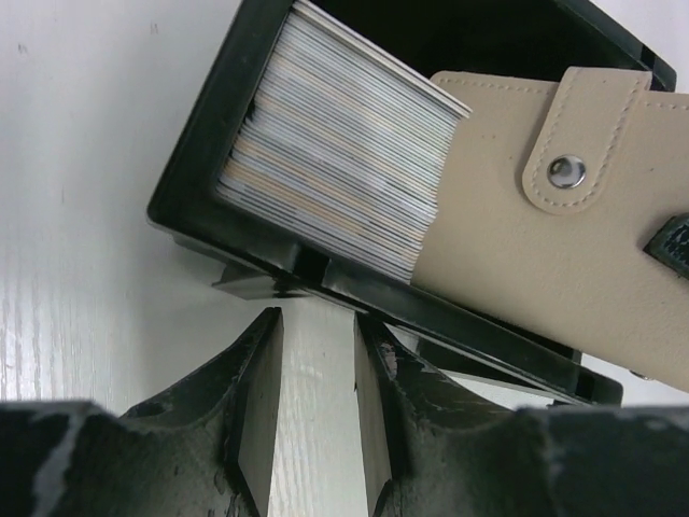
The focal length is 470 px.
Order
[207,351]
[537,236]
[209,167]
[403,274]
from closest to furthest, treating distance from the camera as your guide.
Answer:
1. [209,167]
2. [403,274]
3. [537,236]
4. [207,351]

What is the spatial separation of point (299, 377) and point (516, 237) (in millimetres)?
93

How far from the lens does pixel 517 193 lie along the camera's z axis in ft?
0.45

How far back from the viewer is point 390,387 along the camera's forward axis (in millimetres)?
85

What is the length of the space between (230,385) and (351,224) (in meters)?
0.04

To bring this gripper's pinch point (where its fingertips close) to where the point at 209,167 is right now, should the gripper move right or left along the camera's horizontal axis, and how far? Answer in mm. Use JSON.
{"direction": "left", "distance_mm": 19}

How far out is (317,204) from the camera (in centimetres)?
10.5

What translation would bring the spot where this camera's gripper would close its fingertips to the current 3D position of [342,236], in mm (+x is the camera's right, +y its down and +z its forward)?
(8, -24, -42)

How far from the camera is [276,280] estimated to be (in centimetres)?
10.8

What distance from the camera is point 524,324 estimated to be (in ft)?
0.45

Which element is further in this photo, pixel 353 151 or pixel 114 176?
pixel 114 176

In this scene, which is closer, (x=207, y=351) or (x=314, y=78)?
(x=314, y=78)

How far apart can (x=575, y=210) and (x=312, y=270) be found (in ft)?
0.26

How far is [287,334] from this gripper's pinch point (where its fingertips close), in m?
0.03

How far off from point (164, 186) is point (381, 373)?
0.06 m

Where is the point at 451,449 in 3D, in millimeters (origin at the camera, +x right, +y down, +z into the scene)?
(10, 17, 42)

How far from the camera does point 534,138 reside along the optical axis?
0.453 feet

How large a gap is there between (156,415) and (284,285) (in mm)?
47

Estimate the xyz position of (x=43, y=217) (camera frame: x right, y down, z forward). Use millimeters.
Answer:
(-96, -13, 142)

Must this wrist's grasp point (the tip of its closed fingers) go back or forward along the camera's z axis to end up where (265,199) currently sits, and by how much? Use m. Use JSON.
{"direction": "back", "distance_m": 0.050}

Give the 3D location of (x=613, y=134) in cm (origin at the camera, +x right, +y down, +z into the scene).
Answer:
(7.3, -3.4, 12.9)

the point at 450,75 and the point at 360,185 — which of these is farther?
the point at 450,75

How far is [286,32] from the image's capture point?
104 millimetres

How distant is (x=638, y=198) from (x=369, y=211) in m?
0.07

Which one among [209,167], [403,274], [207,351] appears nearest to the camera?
[209,167]

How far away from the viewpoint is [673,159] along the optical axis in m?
0.12

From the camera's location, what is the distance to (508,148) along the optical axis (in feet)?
0.46
